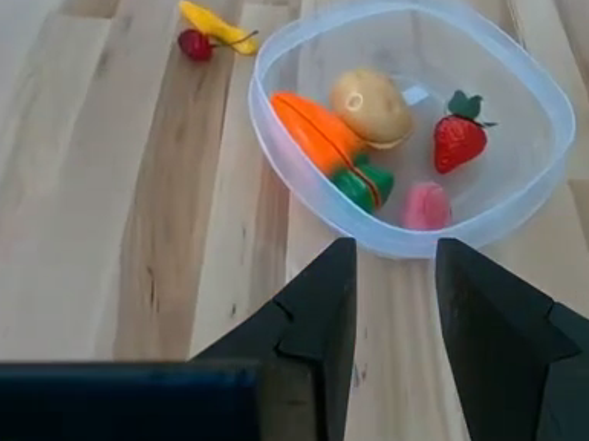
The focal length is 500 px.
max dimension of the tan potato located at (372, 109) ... 0.055m
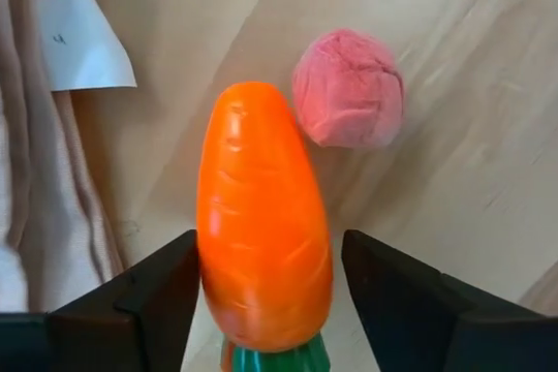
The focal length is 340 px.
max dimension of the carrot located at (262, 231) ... 0.071m
